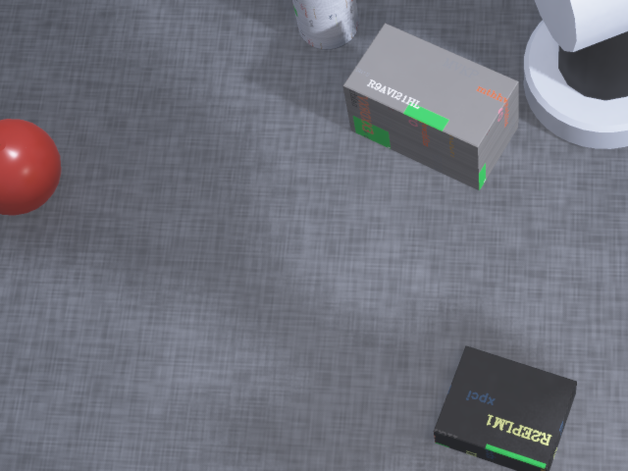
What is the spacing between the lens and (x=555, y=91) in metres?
1.250

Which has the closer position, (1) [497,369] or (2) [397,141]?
(1) [497,369]

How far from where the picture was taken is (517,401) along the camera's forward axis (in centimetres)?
114.3

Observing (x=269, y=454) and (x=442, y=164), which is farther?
(x=442, y=164)

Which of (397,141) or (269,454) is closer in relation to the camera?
(269,454)

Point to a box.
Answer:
(432,105)

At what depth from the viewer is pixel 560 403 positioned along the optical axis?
3.737 ft

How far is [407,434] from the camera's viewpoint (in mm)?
1172

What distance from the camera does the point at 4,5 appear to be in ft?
4.576

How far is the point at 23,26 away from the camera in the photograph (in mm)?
1382

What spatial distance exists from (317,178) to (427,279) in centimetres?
13.1

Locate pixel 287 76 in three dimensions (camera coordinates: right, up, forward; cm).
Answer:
(-2.2, 13.7, 132.7)

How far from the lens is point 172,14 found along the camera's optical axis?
136.9 centimetres

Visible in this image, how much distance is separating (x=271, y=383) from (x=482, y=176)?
23.9 cm

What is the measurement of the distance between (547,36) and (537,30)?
0.010 meters

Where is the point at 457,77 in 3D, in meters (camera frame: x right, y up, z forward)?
(0.114, 0.126, 1.222)

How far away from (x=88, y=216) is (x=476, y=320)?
0.336 m

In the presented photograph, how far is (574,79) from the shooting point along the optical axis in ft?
4.056
